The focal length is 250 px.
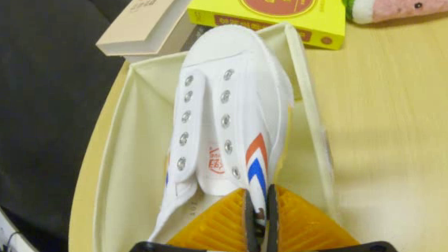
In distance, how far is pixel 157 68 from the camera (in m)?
0.266

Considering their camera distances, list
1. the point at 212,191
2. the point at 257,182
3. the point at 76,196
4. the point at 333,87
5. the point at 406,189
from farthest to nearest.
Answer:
the point at 76,196, the point at 333,87, the point at 406,189, the point at 212,191, the point at 257,182

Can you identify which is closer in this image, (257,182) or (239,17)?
(257,182)

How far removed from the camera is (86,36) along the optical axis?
0.748 metres

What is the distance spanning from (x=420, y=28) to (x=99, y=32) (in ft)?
3.123

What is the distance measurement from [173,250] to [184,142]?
8.9 centimetres

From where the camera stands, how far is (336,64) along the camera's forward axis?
13.61 inches

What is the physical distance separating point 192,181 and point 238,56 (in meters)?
0.095

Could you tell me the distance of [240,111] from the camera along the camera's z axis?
0.145 metres

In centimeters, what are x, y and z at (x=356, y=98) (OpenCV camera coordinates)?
(17.8, -3.8, 30.8)

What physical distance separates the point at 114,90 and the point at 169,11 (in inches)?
9.84

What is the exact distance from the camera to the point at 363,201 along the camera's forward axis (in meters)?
0.245

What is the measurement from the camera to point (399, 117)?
0.268 meters

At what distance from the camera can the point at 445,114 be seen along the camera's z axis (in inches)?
9.31

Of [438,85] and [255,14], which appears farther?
[255,14]

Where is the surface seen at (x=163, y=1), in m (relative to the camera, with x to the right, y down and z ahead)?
(-0.128, -0.265, 0.428)

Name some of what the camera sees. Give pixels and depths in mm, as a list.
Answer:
- open white storage box (125, 155): 248 mm
- beige book (152, 13): 419 mm
- yellow book (274, 1): 361 mm
- white canvas shoe (224, 116): 155 mm

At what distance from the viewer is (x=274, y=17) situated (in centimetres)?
35.0
